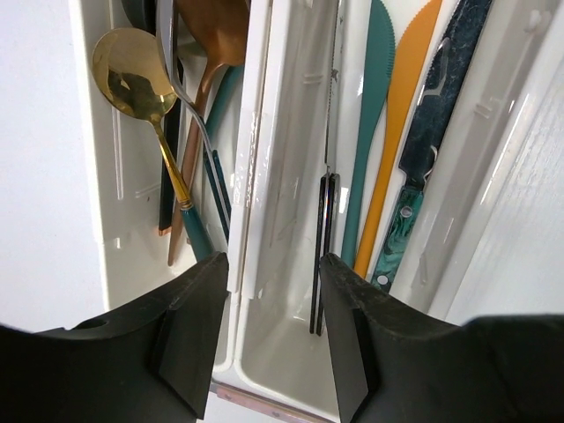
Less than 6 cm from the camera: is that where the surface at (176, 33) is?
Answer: No.
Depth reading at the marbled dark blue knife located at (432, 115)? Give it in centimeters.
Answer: 16.7 cm.
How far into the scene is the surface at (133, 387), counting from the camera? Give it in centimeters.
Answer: 6.3 cm.
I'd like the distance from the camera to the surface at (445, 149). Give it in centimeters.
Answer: 17.2 cm.
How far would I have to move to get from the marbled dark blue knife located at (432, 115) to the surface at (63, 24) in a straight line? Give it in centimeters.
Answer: 24.0 cm.
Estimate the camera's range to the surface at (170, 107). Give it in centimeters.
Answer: 18.8 cm.
